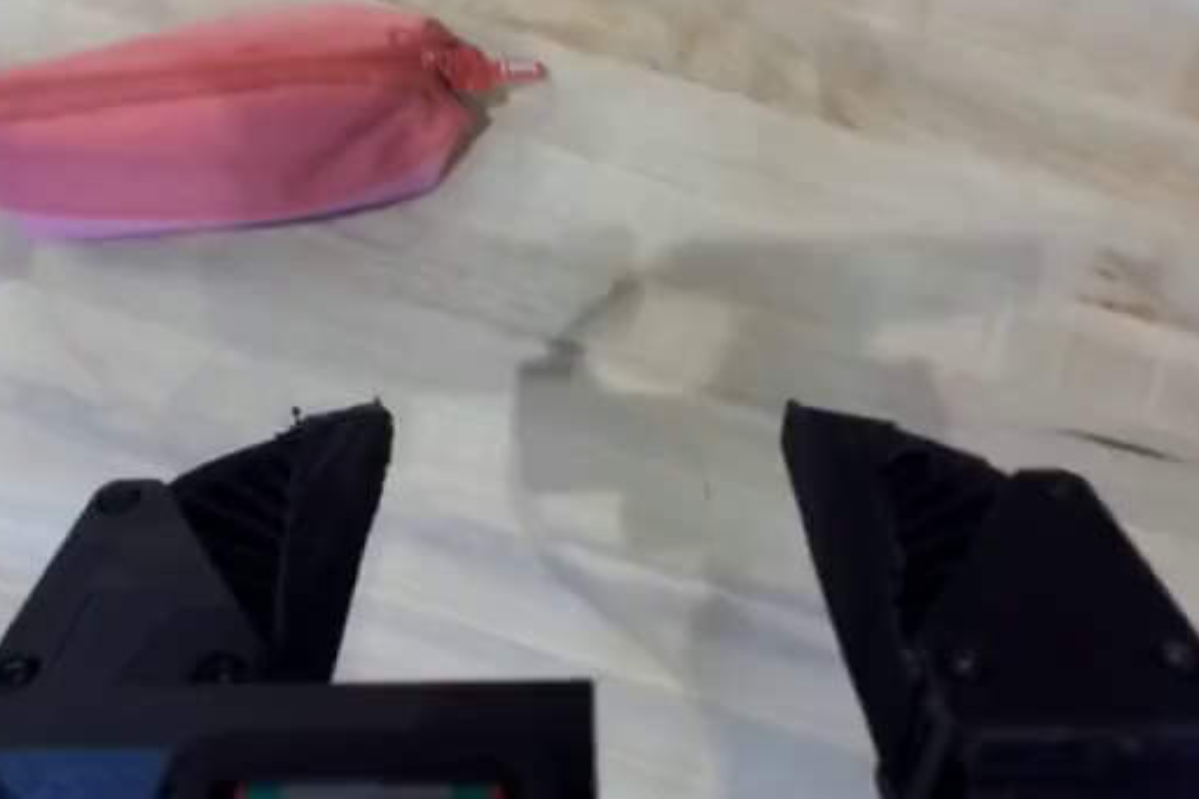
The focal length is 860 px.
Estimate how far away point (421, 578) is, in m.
0.42
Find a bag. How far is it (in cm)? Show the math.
Position in the image: (197, 120)
Edges: (196, 25), (230, 228)
Apparent span = sqrt((230 - 196)^2 + (228 - 25)^2) = 206 px
Real span: about 8.2 cm
Distance from the camera = focal length * real span / apparent span = 860 * 8.2 / 206 = 34.2 cm
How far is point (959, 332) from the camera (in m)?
0.39
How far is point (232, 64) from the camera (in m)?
0.32
